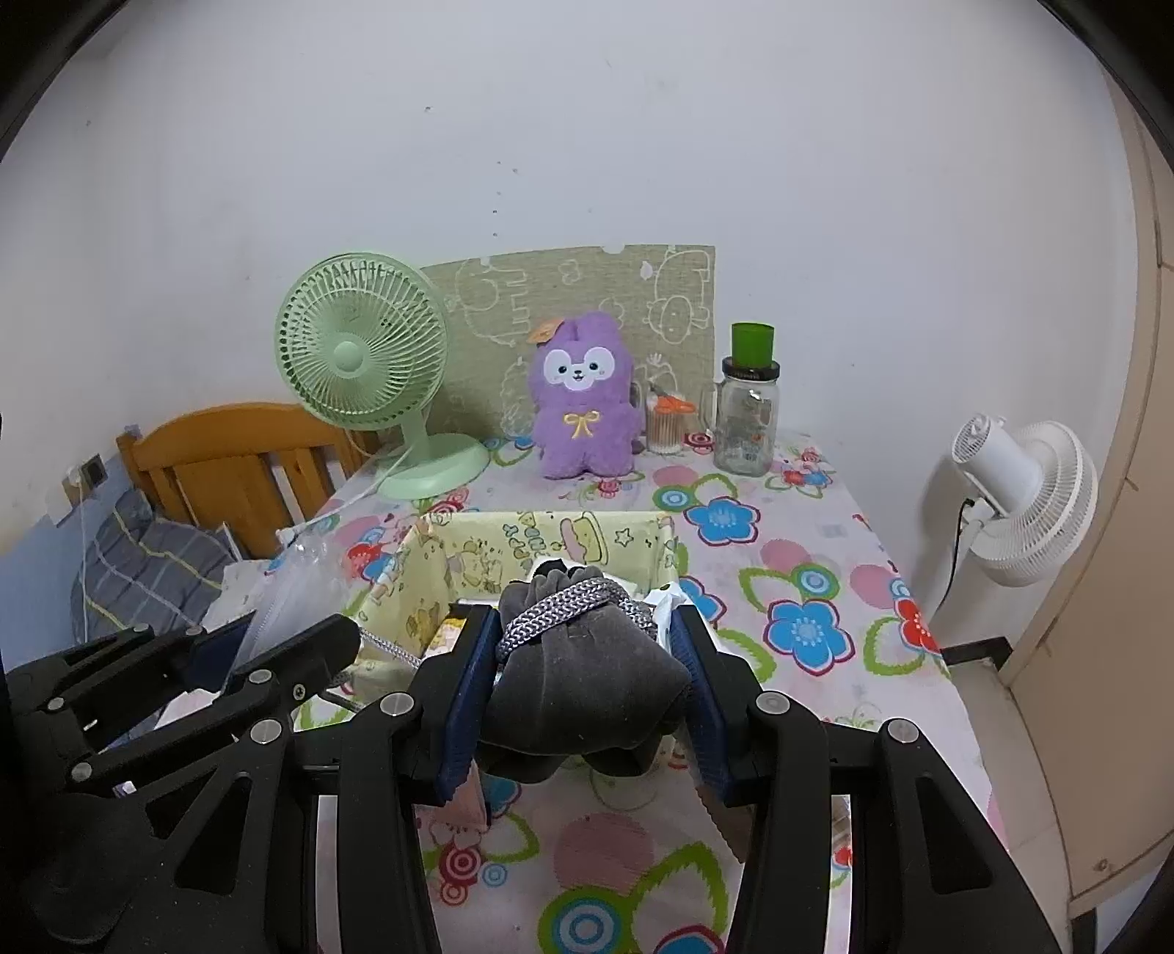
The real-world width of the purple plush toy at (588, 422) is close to 12.2 centimeters.
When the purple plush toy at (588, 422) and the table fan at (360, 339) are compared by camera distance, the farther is the purple plush toy.
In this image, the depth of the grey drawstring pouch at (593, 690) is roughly 9.2 centimeters.
